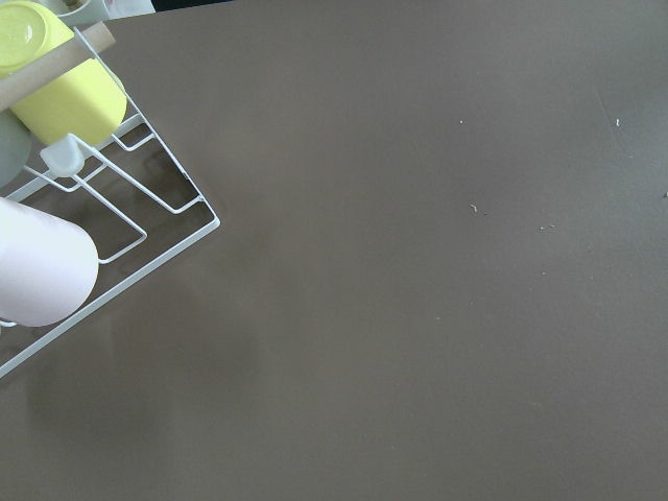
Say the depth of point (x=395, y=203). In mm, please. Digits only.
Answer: 435
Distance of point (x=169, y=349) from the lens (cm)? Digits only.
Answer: 39.9
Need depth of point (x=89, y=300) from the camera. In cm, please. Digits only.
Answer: 40.8
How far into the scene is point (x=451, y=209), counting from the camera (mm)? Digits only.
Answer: 433
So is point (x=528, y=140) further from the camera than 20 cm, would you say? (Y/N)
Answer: Y
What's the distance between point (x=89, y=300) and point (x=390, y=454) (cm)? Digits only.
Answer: 27.8
